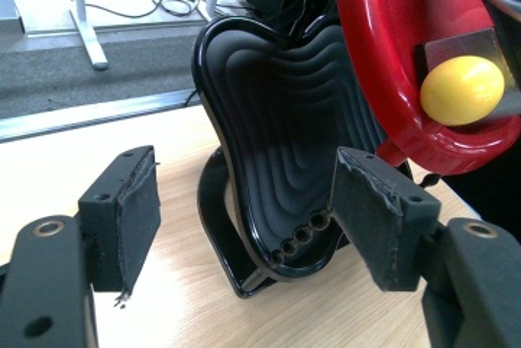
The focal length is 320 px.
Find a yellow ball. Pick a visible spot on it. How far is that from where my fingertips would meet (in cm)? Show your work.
Where the fingertips would meet: pixel (239, 160), depth ≈ 10.8 cm
Yellow ball: pixel (463, 86), depth ≈ 13.6 cm
Forward = object depth − fingertip depth = 13.6 − 10.8 = 2.8 cm
Right of the fingertips ≈ 9.9 cm
Down from the fingertips ≈ -3.4 cm
Distance = √(forward² + right² + down²) = √(2.8² + 9.9² + (-3.4)²) = 10.8 cm
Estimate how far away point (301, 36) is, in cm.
40.1
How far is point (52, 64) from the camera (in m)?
1.413
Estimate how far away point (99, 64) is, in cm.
145.4
